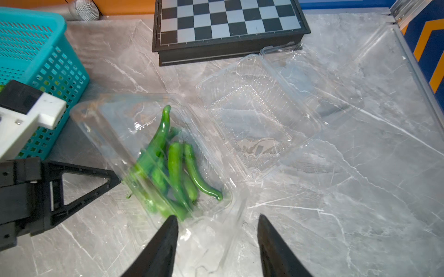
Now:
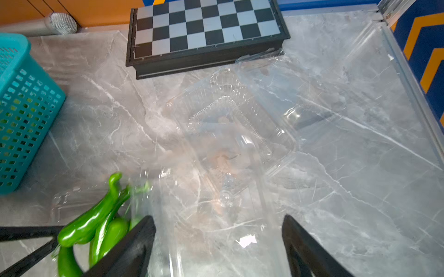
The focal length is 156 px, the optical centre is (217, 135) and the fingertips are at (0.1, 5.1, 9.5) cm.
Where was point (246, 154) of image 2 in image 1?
[267, 139]
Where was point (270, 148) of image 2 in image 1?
[290, 135]
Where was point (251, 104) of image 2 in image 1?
[272, 93]
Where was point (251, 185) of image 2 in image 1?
[272, 168]
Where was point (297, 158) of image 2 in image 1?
[316, 145]
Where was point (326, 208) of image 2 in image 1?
[344, 192]
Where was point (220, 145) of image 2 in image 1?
[242, 130]
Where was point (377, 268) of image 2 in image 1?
[393, 247]
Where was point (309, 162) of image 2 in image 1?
[327, 149]
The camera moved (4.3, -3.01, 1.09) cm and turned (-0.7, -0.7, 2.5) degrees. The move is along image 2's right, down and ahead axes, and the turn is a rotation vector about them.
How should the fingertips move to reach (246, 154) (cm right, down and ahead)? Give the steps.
Match in image 1: (267, 139)
Lens distortion: small
Corrected for the turn = (267, 139) rotated by (0.7, 0.7, -2.5) degrees = (269, 135)
Shift in x = 269 - 246 = 23 px
Pixels from centre = 269 - 217 = 52 px
Depth = (focal length · move right - pixels from centre · move ahead) / shift = (156 · 4.3 - 52 · 1.09) / 23 = (670.8 - 56.68) / 23 = 614.12 / 23 = 26.7 cm
Right of the camera ≈ 5.0 cm
Down from the camera ≈ 3.0 cm
Offset = (right, down, depth) - fingertips = (5.0, 3.0, 26.7) - (0.1, 5.1, 9.5) = (4.9, -2.1, 17.2) cm
Between the fingers? no
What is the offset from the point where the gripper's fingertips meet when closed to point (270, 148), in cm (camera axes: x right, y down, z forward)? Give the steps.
Match in image 1: (290, 135)
Lens distortion: small
Corrected for the turn = (290, 135) rotated by (0.7, 0.7, -2.5) degrees = (292, 130)
Shift in x = 292 - 270 = 22 px
Pixels from centre = 292 - 217 = 75 px
Depth = (focal length · move right - pixels from centre · move ahead) / shift = (156 · 4.3 - 75 · 1.09) / 22 = (670.8 - 81.75) / 22 = 589.05 / 22 = 26.8 cm
Right of the camera ≈ 9.2 cm
Down from the camera ≈ 2.1 cm
Offset = (right, down, depth) - fingertips = (9.2, 2.1, 26.8) - (0.1, 5.1, 9.5) = (9.1, -3.0, 17.3) cm
Between the fingers? no
